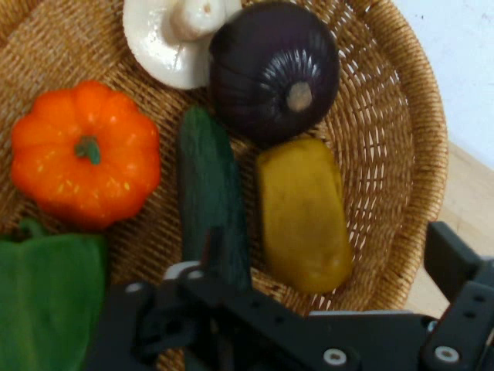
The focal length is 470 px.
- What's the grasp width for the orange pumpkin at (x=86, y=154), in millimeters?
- Approx. 78mm
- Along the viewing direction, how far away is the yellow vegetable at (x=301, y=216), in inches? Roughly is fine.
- Approx. 11in
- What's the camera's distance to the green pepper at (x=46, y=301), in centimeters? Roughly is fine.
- Approx. 23cm
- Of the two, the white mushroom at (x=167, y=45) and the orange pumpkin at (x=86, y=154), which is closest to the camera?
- The orange pumpkin
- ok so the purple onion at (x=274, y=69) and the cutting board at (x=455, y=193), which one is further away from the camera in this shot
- The cutting board
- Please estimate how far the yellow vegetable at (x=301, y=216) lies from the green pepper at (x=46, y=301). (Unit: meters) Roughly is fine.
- Approx. 0.14m
